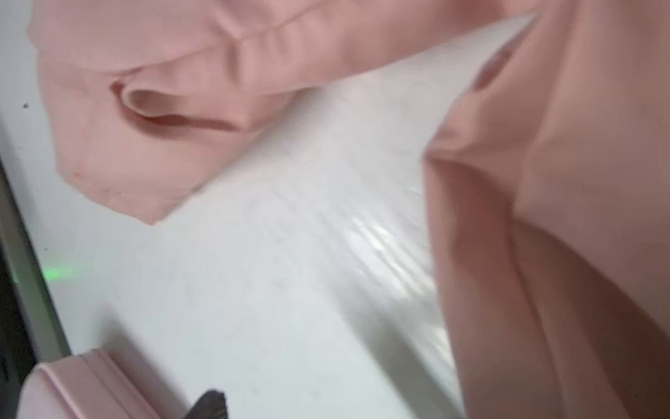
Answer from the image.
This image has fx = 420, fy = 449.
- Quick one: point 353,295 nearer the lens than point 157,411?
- Yes
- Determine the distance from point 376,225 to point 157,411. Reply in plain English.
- roughly 136mm
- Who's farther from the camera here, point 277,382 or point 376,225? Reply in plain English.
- point 277,382
